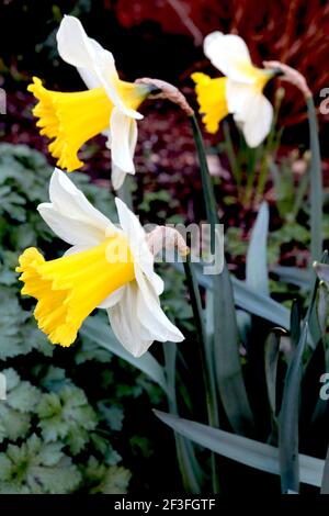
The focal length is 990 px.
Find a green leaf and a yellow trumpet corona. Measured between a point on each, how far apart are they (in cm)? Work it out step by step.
Green leaf: pixel (241, 448), depth ≈ 53.5 cm
Yellow trumpet corona: pixel (74, 284), depth ≈ 46.7 cm
Gap in the image plane ≈ 12.3 cm
Depth gap = 53.5 - 46.7 = 6.8 cm
Total distance = √(gap in the image plane² + depth gap²) = √(12.3² + 6.8²) = 14.1 cm
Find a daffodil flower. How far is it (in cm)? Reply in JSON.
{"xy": [95, 272], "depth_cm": 47.1}
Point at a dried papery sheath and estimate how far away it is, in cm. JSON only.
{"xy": [167, 93], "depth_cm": 53.1}
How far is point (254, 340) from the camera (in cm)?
62.9
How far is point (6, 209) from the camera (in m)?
0.664
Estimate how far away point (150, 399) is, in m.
0.643
